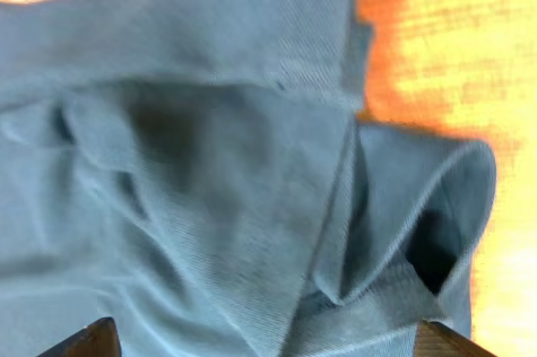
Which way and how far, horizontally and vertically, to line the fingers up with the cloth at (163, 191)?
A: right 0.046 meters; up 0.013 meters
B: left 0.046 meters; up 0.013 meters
B
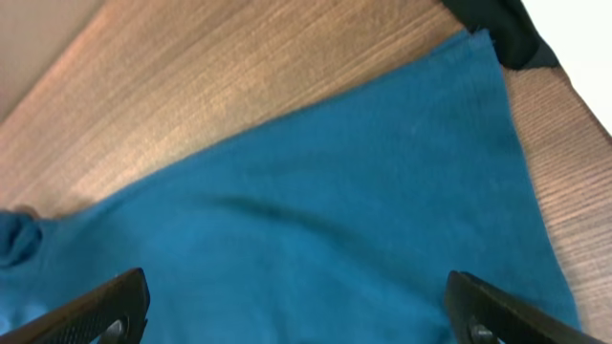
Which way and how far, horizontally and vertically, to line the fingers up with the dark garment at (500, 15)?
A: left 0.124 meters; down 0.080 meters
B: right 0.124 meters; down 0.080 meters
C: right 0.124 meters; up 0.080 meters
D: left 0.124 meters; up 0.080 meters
C
